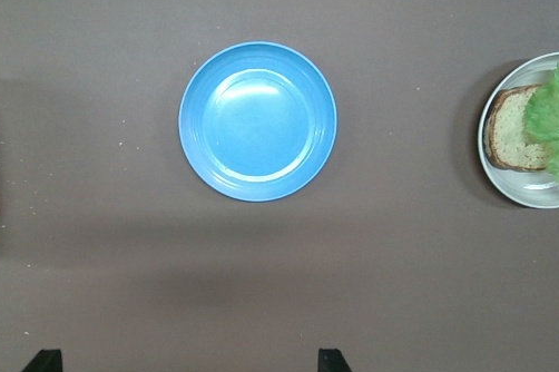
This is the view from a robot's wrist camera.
Q: Does the blue plate fit in 10 cm of space side to side? True or false?
A: false
